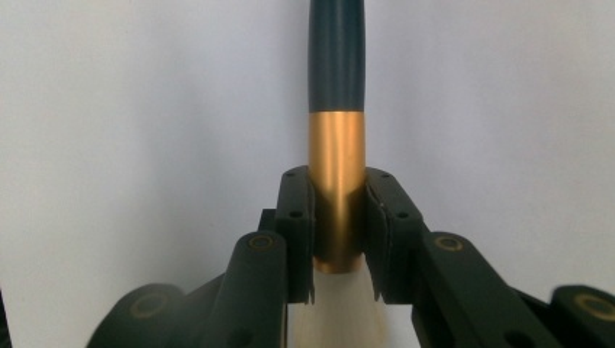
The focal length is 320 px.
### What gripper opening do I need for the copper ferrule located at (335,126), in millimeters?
about 12 millimeters

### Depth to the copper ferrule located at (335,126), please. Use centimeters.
about 7.5 centimeters

